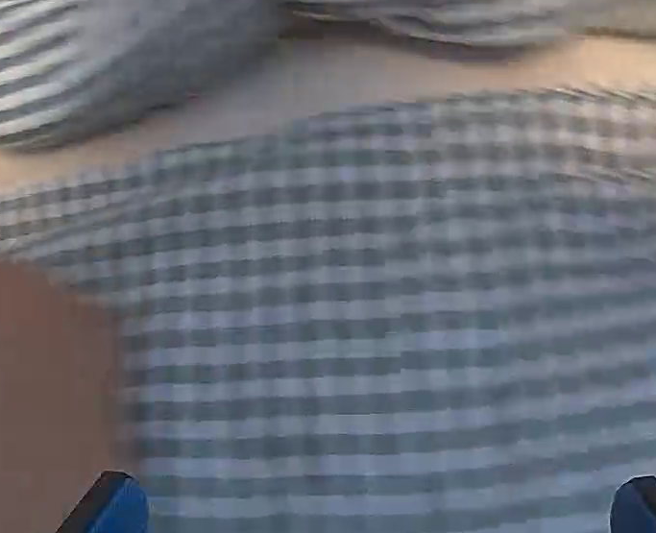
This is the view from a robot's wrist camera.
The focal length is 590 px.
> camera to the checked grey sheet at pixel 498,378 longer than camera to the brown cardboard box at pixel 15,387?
Yes
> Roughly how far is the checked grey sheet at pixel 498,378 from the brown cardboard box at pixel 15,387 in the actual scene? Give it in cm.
20.9
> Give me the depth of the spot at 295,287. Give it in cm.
30.0
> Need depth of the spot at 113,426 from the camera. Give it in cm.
25.9
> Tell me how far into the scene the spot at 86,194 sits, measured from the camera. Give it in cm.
35.5
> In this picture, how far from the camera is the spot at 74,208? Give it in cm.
35.2
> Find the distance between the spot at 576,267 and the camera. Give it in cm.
27.8
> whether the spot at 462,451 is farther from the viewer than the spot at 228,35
No
